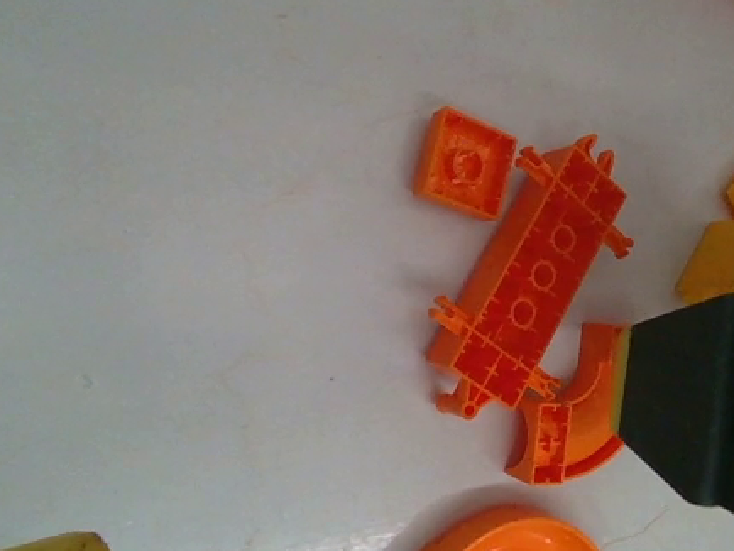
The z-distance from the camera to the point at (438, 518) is 244 mm.
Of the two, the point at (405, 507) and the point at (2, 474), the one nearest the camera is the point at (2, 474).
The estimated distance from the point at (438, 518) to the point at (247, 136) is 152 mm.
